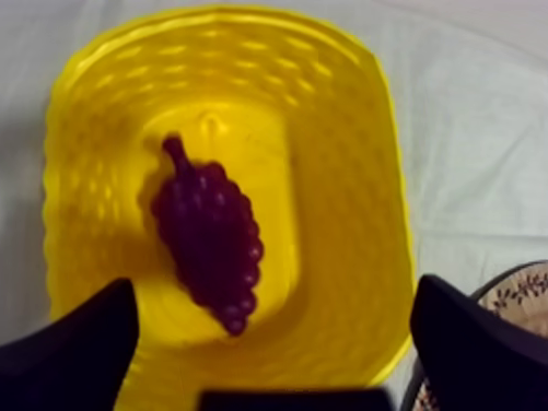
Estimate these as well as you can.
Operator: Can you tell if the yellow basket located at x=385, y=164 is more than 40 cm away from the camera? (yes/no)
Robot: No
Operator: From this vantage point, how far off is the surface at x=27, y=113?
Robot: 30.1 cm
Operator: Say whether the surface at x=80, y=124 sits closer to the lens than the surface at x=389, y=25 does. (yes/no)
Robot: Yes
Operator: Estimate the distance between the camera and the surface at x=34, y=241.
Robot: 29.0 cm
